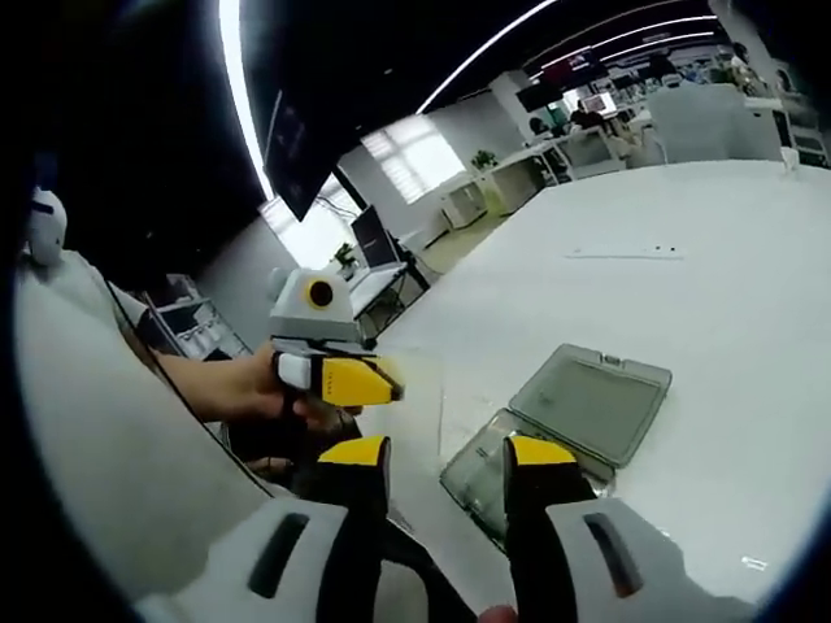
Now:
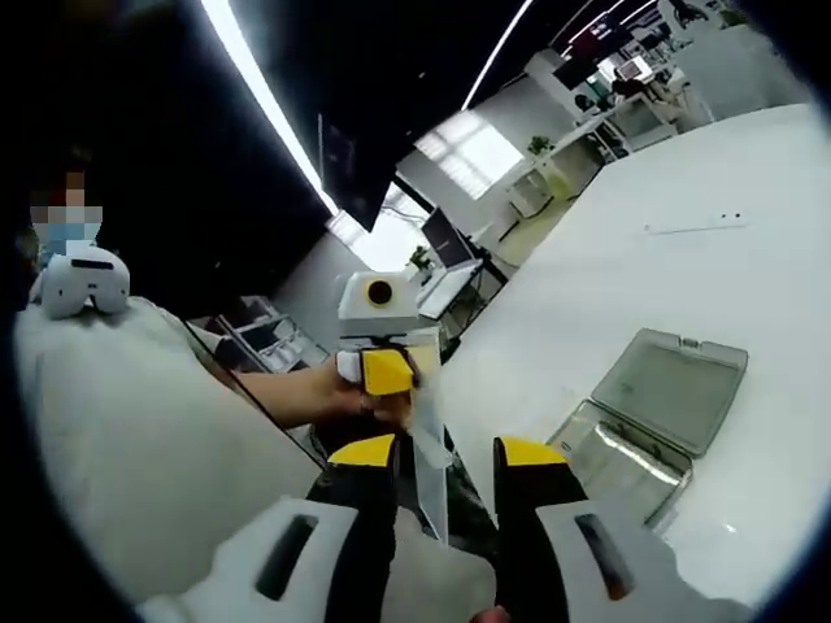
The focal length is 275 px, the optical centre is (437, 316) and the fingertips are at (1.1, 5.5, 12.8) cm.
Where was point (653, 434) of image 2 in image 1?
[574, 444]
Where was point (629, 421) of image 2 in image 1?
[547, 430]
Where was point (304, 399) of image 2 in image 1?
[219, 393]
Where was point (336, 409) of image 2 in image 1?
[251, 409]
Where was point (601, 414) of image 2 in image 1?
[518, 423]
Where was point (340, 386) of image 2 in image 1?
[265, 387]
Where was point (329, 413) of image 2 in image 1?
[242, 412]
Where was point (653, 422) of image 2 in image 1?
[572, 433]
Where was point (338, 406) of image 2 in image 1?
[252, 407]
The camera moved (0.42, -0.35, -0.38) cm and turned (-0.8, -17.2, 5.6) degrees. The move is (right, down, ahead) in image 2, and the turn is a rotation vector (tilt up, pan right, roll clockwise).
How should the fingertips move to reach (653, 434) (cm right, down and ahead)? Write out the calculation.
Match in image 1: (574, 444)
Lens distortion: too large to triangulate
Depth ≈ 17.8 cm
Right of the camera ≈ 20.1 cm
Down from the camera ≈ 10.9 cm
From the fingertips = (right, down, depth) - fingertips = (20.1, 10.9, 17.8) - (1.1, 5.5, 12.8) = (19.0, 5.4, 5.0) cm
If I closed now, would that point be between the fingertips? no
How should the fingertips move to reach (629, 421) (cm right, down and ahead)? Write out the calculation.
Match in image 1: (547, 430)
Lens distortion: too large to triangulate
Depth ≈ 21.1 cm
Right of the camera ≈ 19.2 cm
Down from the camera ≈ 10.5 cm
From the fingertips = (right, down, depth) - fingertips = (19.2, 10.5, 21.1) - (1.1, 5.5, 12.8) = (18.1, 5.0, 8.3) cm
If I closed now, would that point be between the fingertips? no
